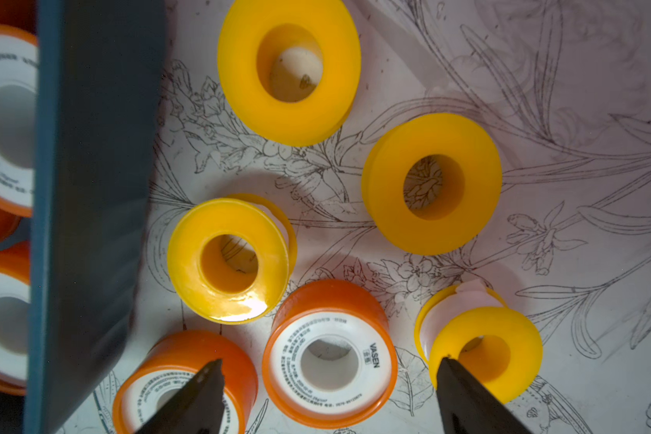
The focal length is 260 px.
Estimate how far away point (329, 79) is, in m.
0.106
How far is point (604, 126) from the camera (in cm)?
13.2
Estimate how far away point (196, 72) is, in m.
0.127
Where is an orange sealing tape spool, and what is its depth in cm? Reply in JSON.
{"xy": [331, 354], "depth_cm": 14.9}
